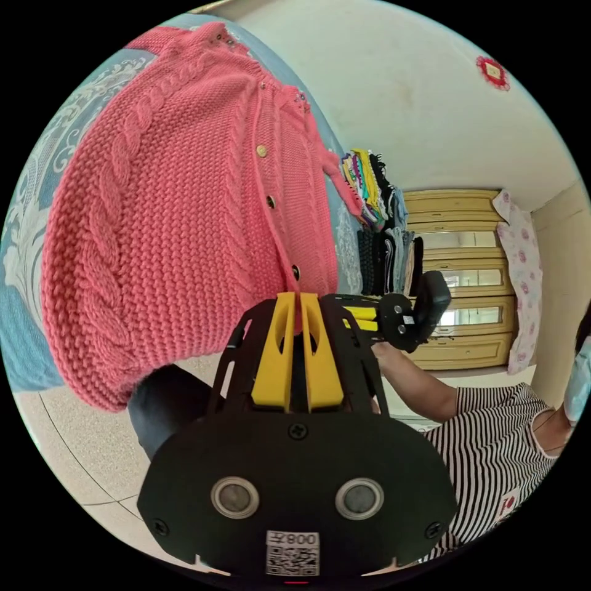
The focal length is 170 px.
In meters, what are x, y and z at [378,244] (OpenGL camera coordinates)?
(0.496, 0.348, -0.991)

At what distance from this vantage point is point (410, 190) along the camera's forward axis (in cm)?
142.3

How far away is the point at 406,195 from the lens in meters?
1.453

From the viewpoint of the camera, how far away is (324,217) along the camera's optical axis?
414 millimetres

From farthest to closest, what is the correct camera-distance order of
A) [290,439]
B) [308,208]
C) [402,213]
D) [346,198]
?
[402,213]
[346,198]
[308,208]
[290,439]

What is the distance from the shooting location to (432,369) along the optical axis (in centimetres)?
151.8

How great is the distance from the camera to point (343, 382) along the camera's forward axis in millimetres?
68

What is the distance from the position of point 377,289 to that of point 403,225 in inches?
24.64

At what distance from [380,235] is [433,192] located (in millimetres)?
1211

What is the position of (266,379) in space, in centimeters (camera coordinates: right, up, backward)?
(-1.4, -3.4, -6.9)

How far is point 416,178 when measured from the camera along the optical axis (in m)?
1.209

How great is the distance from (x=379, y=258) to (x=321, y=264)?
31.74 inches

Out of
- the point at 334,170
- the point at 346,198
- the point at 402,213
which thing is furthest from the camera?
the point at 402,213

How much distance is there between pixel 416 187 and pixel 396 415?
8.759ft

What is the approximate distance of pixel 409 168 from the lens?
1.081 m

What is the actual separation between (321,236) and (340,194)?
0.454 meters

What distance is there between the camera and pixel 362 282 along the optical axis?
39.60 inches

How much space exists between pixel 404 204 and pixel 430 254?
2.175 feet

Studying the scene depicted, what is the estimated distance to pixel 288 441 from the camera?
0.044m

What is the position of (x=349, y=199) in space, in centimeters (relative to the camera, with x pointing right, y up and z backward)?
(25.7, 50.9, -77.1)

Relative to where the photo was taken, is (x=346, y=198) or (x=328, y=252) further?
(x=346, y=198)

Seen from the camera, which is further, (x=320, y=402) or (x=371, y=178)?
(x=371, y=178)
